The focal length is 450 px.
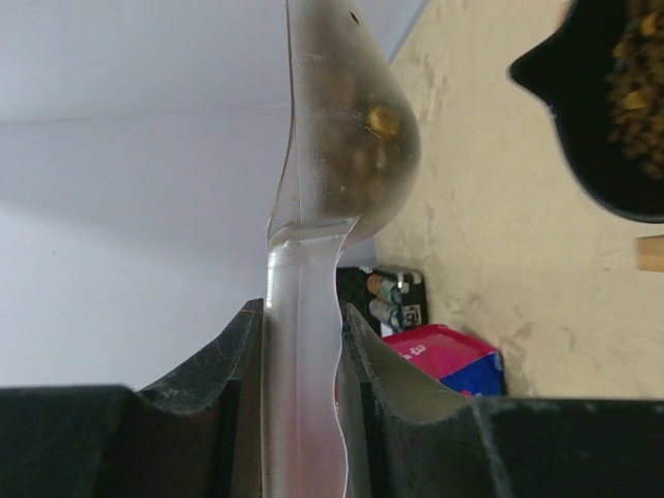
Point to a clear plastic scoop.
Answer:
[340, 125]

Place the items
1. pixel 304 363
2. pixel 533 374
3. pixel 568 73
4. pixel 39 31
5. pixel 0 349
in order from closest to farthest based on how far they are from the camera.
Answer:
pixel 304 363, pixel 568 73, pixel 533 374, pixel 39 31, pixel 0 349

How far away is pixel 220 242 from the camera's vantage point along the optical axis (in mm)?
982

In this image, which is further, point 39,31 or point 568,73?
point 39,31

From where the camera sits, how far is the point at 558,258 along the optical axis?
34.7 centimetres

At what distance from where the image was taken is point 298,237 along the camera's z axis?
0.124 metres

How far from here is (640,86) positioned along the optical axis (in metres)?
0.219

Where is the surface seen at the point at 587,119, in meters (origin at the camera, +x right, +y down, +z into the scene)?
(0.133, -0.068, 0.243)

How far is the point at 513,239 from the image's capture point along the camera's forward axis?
410mm

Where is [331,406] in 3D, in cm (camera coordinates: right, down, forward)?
(0.0, 3.9, 11.1)

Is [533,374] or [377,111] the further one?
[533,374]

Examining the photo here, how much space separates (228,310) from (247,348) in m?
0.918

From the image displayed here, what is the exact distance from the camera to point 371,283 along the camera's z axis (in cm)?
80.8

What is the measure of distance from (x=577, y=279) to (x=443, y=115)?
0.911ft

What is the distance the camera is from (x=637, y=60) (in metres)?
0.219

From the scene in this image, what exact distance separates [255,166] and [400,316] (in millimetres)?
512

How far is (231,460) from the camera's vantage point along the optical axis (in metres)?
0.069

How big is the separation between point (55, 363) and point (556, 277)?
1004 mm
